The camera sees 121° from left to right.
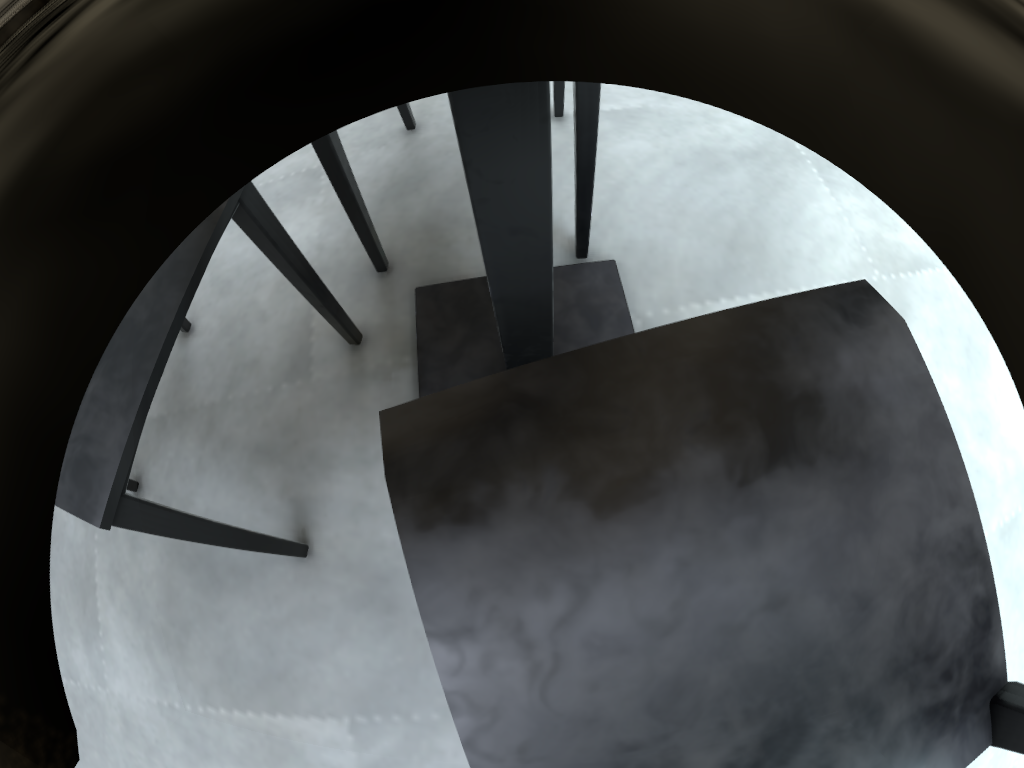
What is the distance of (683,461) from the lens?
0.291 meters

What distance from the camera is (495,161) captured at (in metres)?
0.354

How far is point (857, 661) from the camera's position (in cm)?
22.6

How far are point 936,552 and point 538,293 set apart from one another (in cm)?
46.9

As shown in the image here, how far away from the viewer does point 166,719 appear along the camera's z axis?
1.974 feet

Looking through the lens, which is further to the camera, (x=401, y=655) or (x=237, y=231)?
(x=237, y=231)

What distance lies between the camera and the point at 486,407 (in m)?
0.318

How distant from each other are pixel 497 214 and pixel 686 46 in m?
0.419

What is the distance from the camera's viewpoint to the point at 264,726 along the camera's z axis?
1.988 ft

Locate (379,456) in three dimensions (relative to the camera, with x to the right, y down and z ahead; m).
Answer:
(-0.220, 0.120, 0.777)

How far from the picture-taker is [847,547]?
0.258 metres

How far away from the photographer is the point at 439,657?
24.8 cm

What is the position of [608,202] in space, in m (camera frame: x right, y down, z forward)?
(0.200, -0.377, 0.942)

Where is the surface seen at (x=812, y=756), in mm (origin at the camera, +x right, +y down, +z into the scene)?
(195, 242, 204)

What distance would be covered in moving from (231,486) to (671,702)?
815mm

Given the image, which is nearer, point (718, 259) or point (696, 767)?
point (696, 767)

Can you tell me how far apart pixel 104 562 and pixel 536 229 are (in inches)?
42.44

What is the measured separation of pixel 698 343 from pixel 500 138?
211mm

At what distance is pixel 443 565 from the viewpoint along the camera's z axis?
27.0 centimetres

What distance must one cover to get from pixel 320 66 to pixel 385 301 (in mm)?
913

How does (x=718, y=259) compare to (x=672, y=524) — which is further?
(x=718, y=259)
